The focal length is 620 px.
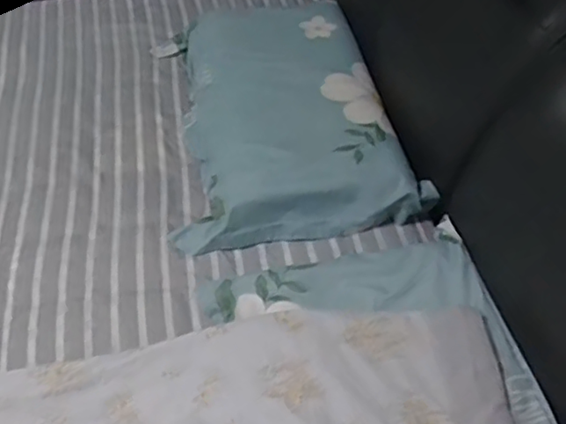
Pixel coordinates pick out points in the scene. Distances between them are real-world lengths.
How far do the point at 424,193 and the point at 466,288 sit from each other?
245mm

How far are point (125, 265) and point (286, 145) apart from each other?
0.379m

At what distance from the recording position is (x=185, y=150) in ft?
4.219

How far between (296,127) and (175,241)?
12.63 inches

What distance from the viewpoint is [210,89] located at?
4.224 ft

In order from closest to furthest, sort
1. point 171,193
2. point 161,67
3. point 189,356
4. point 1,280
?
point 189,356 < point 1,280 < point 171,193 < point 161,67

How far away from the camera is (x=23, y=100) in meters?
1.376

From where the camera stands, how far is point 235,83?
127.8 centimetres

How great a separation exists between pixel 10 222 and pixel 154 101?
42.3 centimetres

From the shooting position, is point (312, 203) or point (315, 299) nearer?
point (315, 299)

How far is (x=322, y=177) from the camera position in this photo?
1.165m

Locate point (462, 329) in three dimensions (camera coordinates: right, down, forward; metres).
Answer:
(0.258, 0.168, 0.899)

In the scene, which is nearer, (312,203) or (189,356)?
(189,356)

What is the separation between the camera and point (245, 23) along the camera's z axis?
4.607 ft

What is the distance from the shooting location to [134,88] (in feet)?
4.703

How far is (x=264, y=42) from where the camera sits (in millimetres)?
1361

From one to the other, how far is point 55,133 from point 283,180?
0.510m

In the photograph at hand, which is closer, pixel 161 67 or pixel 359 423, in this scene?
pixel 359 423

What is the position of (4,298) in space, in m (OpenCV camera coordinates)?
(-0.469, 0.146, 1.046)

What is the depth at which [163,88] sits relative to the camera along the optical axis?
1418mm

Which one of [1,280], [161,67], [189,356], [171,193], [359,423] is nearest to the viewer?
[359,423]

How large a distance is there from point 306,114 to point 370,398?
594 mm

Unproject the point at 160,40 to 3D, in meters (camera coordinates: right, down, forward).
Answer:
(-0.304, -0.426, 1.537)
